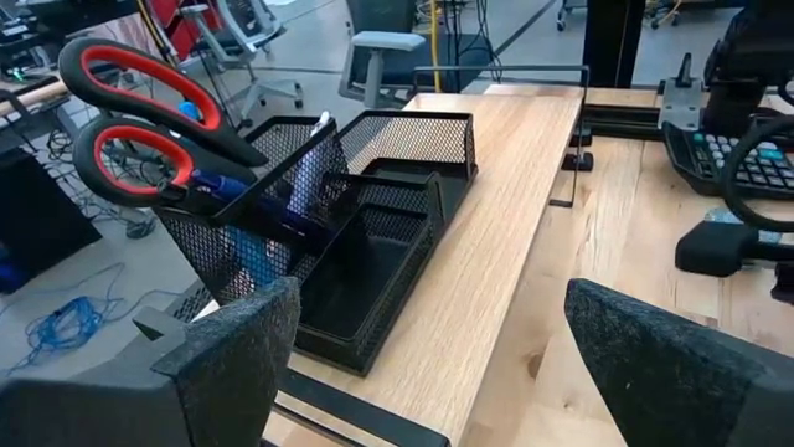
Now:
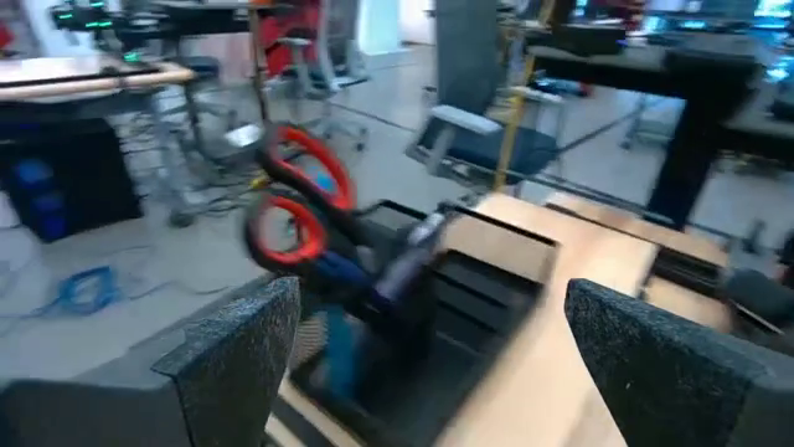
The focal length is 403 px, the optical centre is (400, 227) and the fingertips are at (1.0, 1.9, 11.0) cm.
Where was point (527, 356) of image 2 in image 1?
[466, 234]
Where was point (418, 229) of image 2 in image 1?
[312, 132]
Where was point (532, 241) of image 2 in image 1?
[449, 122]
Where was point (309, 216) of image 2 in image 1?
[165, 142]
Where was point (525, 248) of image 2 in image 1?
[444, 132]
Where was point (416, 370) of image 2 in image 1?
[358, 278]
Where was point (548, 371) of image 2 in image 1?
[489, 241]
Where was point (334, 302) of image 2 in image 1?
[225, 223]
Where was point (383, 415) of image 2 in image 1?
[333, 326]
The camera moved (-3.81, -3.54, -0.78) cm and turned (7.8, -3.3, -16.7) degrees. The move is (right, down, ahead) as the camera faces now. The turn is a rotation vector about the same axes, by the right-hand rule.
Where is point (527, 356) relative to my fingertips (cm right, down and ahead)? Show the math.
Same point in image 1: (466, 234)
Lens distortion: small
Corrected for the turn = (466, 234) rotated by (-7.8, 3.3, 16.7) degrees = (478, 312)
Shift in x = 478 − 527 = -49 px
Pixels from centre = 478 − 400 = 78 px
Depth = (focal length × move right − pixels from centre × move ahead) ÷ shift = (403 × (-3.81) − 78 × (-0.78)) ÷ (-49) = (-1535.43 − (-60.84)) ÷ (-49) = -1474.59 ÷ (-49) = 30.1 cm
Right of the camera = (x − centre x) × depth ÷ focal length = (527 − 400) × 30.1 ÷ 403 = 9.5 cm
Down from the camera = (y − centre y) × depth ÷ focal length = (356 − 227) × 30.1 ÷ 403 = 9.6 cm
Offset = (right, down, depth) − fingertips = (9.5, 9.6, 30.1) − (1.0, 1.9, 11.0) = (8.5, 7.7, 19.1) cm
Is that point where the fingertips would close? no
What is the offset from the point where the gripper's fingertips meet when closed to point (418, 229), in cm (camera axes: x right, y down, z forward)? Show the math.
Same point in image 1: (312, 132)
Lens distortion: small
Corrected for the turn = (312, 132) rotated by (-7.8, 3.3, 16.7) degrees = (360, 171)
Shift in x = 360 − 418 = -58 px
Pixels from centre = 360 − 400 = -40 px
Depth = (focal length × move right − pixels from centre × move ahead) ÷ shift = (403 × (-3.81) − (-40) × (-0.78)) ÷ (-58) = (-1535.43 − 31.2) ÷ (-58) = -1566.63 ÷ (-58) = 27.0 cm
Right of the camera = (x − centre x) × depth ÷ focal length = (418 − 400) × 27.0 ÷ 403 = 1.2 cm
Down from the camera = (y − centre y) × depth ÷ focal length = (229 − 227) × 27.0 ÷ 403 = 0.1 cm
Offset = (right, down, depth) − fingertips = (1.2, 0.1, 27.0) − (1.0, 1.9, 11.0) = (0.2, -1.8, 16.0) cm
Is that point where the fingertips would close? no
